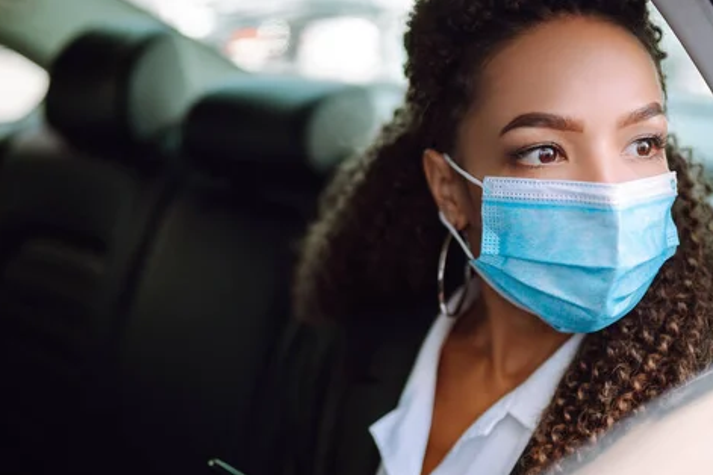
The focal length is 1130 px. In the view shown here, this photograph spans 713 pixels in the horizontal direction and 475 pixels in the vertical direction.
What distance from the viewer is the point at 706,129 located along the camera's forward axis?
1.26 metres

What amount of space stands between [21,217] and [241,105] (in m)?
0.72

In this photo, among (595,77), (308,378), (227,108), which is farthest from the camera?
(227,108)

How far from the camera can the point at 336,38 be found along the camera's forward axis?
2274 mm

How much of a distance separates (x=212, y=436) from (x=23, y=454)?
60 centimetres

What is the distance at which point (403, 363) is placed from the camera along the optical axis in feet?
4.68

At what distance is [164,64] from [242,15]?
29cm

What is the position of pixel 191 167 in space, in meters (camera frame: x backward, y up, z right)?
(-2.06, 0.13, -0.30)

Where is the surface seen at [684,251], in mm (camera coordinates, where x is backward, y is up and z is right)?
(-1075, -14, 313)

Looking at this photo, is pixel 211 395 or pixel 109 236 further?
pixel 109 236

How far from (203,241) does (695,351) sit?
1130mm

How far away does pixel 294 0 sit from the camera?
7.62 ft

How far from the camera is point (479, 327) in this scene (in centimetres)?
129

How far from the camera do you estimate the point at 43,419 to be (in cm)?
218

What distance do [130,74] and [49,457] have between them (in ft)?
2.46

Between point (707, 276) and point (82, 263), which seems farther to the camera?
point (82, 263)

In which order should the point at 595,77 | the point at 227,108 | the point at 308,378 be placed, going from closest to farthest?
1. the point at 595,77
2. the point at 308,378
3. the point at 227,108

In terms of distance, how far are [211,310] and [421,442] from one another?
738mm

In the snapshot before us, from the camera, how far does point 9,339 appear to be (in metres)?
2.31

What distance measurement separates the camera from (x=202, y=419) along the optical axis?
72.8 inches

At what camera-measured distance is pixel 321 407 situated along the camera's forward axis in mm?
1560

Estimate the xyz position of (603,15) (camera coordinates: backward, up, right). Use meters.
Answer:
(-1.04, 0.20, 0.23)
